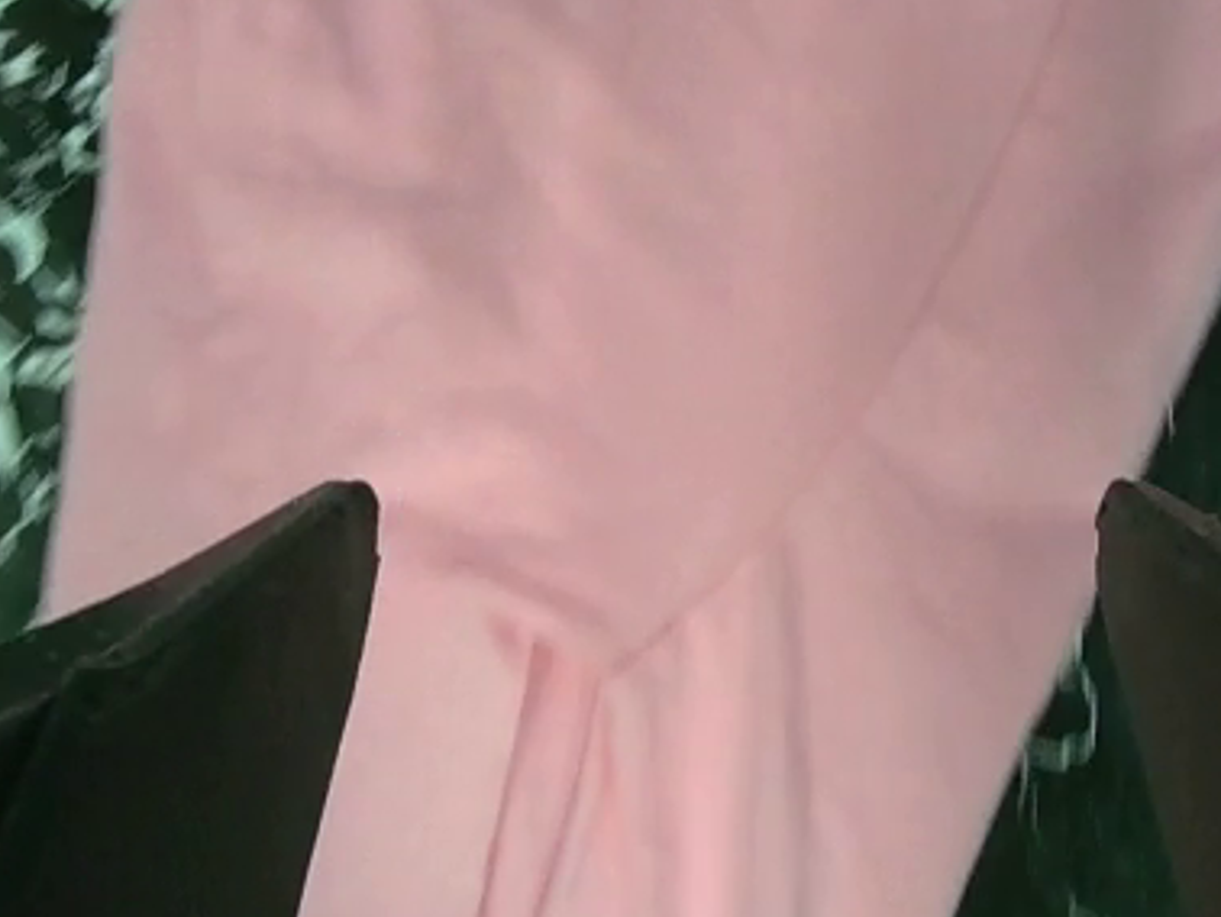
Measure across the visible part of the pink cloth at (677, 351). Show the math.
Actual span ≈ 23.2 cm
Endpoints: (91, 291), (1167, 403)
Apparent span = √((1167 − 91)² + (403 − 291)²) = 1082 px
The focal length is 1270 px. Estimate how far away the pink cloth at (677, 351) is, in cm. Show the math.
Distance = focal length × actual span ÷ apparent span = 1270 × 23.2 ÷ 1082 = 27.2 cm
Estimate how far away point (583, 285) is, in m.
0.264
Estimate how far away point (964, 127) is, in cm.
25.4
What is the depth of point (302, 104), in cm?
25.6
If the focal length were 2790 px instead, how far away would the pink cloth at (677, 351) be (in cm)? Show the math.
Distance = focal length × actual span ÷ apparent span = 2790 × 23.2 ÷ 1082 = 59.8 cm
